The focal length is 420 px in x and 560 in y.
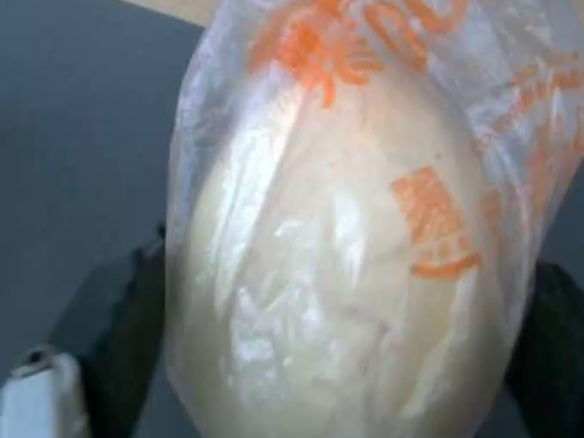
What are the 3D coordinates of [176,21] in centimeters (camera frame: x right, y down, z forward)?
(-6.7, -8.5, 24.5)

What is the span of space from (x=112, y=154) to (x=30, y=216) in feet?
0.13

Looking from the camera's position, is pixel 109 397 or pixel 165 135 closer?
pixel 109 397

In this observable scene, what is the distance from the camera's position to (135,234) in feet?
0.54

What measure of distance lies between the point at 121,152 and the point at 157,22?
0.273 ft

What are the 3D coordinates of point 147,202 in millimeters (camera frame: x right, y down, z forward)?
(-60, -5, 174)

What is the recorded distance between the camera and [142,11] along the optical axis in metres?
0.26

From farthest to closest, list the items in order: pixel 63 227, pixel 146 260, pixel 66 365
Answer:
1. pixel 63 227
2. pixel 146 260
3. pixel 66 365

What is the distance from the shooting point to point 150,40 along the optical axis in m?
0.24

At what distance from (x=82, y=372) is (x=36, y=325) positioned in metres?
0.09

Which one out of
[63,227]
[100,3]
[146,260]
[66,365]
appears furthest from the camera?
[100,3]

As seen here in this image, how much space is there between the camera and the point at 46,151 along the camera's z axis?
0.20 meters

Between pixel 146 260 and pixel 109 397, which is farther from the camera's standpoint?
pixel 146 260

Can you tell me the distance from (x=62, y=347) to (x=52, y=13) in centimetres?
24.0

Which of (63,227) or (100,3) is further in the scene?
(100,3)

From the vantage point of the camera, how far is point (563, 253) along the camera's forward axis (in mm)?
142

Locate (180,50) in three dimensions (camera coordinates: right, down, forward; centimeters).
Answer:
(-6.0, -6.8, 22.9)

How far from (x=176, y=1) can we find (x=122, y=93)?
73 millimetres

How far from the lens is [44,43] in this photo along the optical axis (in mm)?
247

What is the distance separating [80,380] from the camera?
79mm

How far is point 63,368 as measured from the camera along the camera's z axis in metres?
0.08

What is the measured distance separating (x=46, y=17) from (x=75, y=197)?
0.13 metres

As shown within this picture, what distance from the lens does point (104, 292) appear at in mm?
95
